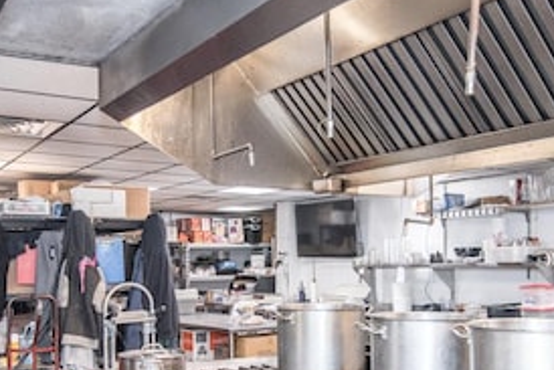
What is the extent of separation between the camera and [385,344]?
2.02 metres

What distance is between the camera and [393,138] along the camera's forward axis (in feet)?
9.10

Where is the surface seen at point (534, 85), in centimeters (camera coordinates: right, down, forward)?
(82, -30, 222)

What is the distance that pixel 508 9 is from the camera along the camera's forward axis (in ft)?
7.03

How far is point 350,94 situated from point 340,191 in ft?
1.59

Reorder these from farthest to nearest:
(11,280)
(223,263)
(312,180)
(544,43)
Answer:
1. (223,263)
2. (11,280)
3. (312,180)
4. (544,43)

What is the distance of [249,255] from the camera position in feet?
37.1

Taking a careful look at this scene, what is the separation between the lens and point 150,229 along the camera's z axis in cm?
483

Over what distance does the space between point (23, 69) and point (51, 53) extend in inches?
18.4

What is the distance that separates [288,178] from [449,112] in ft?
2.97

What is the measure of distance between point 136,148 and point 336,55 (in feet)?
11.0

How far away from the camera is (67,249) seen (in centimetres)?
451

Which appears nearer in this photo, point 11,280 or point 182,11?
point 182,11

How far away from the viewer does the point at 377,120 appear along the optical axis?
278cm

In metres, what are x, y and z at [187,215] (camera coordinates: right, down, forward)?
(-1.68, 0.60, 12.67)

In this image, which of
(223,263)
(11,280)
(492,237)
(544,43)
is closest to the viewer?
(544,43)

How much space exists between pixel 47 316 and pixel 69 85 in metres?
1.83

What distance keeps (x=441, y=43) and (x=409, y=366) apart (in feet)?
3.62

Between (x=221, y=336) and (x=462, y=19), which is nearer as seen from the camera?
(x=462, y=19)

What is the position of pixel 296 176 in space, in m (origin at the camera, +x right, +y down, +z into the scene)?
(0.09, -0.03, 3.20)

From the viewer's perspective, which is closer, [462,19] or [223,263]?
[462,19]

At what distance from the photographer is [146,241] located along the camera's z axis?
4.82 metres

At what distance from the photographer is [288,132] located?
3.20 m
